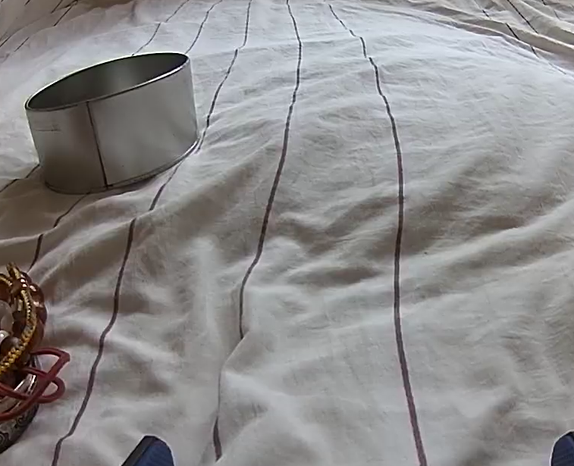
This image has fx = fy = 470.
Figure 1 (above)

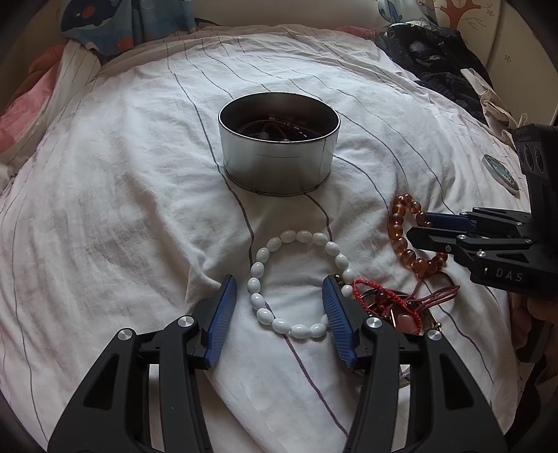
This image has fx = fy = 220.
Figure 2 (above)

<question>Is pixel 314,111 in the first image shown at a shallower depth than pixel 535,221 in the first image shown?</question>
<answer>No</answer>
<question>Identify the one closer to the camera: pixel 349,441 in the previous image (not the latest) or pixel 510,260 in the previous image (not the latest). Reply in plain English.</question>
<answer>Pretty sure it's pixel 349,441 in the previous image (not the latest).</answer>
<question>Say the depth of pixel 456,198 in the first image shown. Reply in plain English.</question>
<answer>Maybe 18.7 cm.</answer>
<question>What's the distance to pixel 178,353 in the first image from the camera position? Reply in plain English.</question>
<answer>About 14.2 cm from the camera.</answer>
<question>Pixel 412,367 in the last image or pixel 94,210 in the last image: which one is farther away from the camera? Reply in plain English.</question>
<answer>Pixel 94,210 in the last image is farther.</answer>
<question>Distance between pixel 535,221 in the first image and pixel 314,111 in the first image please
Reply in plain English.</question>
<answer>The distance is about 13.0 cm.</answer>
